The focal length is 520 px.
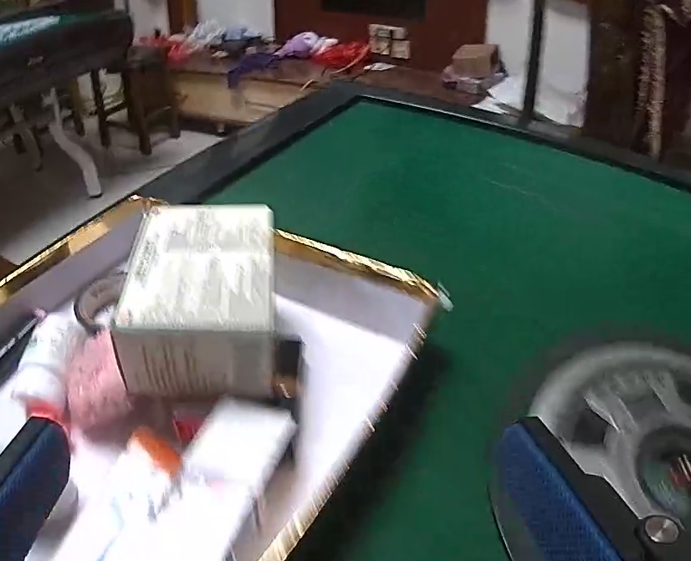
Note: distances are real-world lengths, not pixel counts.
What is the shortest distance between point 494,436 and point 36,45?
5.328ft

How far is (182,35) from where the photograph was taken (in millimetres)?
2459

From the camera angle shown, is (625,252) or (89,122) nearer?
(625,252)

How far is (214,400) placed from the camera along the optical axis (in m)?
0.221

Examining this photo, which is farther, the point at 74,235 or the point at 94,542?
the point at 74,235

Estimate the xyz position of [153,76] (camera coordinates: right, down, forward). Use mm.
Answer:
(-858, -938, 2126)

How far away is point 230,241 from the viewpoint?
246mm

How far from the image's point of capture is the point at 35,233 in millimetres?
1650

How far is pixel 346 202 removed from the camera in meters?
0.422

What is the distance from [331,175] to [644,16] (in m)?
0.922

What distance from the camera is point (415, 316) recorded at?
11.10 inches

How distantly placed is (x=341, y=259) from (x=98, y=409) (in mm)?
154

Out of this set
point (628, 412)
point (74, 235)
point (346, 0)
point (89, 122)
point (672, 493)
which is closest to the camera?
point (672, 493)

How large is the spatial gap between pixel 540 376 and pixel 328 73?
6.759 ft

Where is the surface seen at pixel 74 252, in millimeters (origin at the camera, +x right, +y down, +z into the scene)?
(-173, -18, 302)

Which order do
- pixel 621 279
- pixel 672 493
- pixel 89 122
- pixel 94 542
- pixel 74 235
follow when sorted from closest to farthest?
pixel 94 542, pixel 672 493, pixel 74 235, pixel 621 279, pixel 89 122

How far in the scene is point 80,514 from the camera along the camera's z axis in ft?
0.578

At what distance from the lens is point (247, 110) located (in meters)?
2.213

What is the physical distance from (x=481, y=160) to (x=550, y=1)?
1750 mm

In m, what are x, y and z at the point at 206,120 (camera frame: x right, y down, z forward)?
(-0.656, -0.769, 2.343)

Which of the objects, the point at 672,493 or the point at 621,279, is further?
the point at 621,279

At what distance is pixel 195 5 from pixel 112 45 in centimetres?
120.3

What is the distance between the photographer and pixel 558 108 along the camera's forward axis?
1.770m
